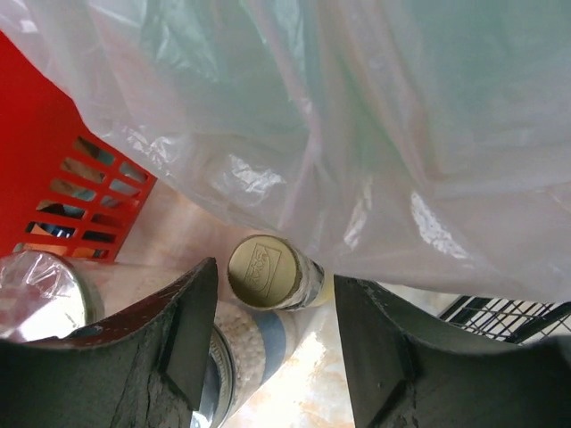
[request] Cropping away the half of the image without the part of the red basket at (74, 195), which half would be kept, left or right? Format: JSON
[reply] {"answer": "left"}
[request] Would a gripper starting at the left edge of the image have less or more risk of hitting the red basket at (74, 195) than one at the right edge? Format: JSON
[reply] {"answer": "more"}
